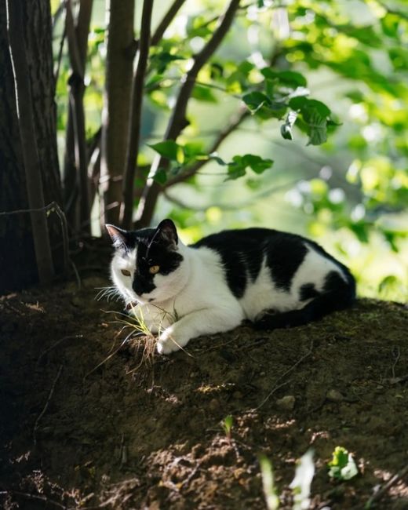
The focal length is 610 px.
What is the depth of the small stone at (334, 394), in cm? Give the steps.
Edges: (326, 393), (343, 398)
Physical span ≈ 6.1 cm
Span in the image = √((343 − 326)² + (398 − 393)²) = 18 px
Depth = focal length × physical span / span in the image = 610 × 6.1 / 18 = 206.7 cm
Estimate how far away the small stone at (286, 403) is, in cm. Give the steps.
Edges: (276, 402), (295, 402)
Physical span ≈ 6.3 cm
Span in the image = 295 − 276 = 19 px
Depth = focal length × physical span / span in the image = 610 × 6.3 / 19 = 202.3 cm
